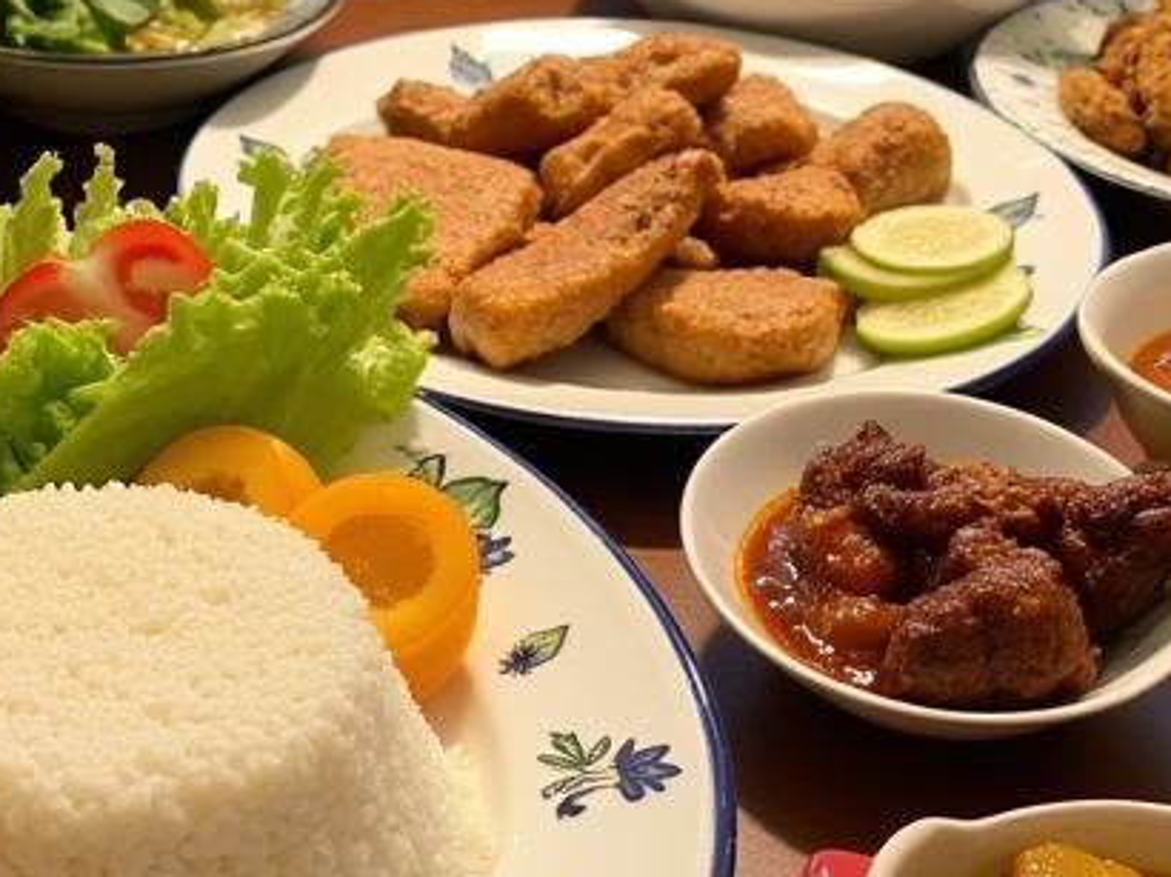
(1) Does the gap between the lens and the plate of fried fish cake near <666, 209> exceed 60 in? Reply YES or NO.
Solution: NO.
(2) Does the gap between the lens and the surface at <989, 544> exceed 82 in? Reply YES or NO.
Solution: NO.
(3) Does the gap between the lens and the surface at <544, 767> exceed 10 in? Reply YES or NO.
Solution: YES.
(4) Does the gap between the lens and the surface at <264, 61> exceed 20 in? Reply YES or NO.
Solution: YES.
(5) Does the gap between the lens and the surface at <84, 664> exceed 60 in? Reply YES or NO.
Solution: NO.
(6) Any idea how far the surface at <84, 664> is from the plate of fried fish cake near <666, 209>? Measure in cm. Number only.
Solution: 27.9
